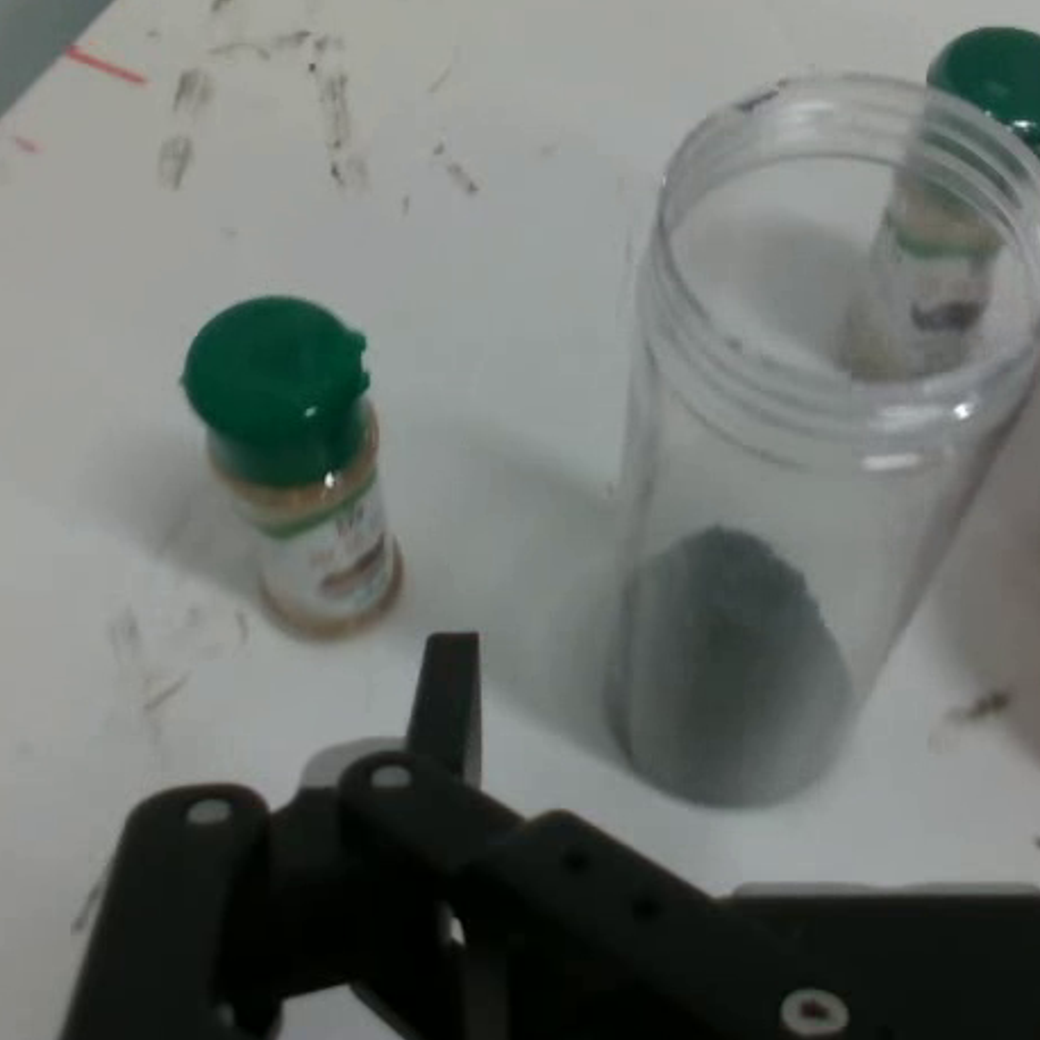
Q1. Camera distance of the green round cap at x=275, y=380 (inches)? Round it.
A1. ~11 in

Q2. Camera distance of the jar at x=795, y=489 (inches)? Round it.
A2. ~8 in

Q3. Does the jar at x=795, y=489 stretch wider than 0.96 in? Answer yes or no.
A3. yes

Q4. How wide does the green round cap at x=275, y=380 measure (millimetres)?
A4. ~36 mm

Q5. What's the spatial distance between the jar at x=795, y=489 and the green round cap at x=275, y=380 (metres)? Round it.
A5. ~0.12 m

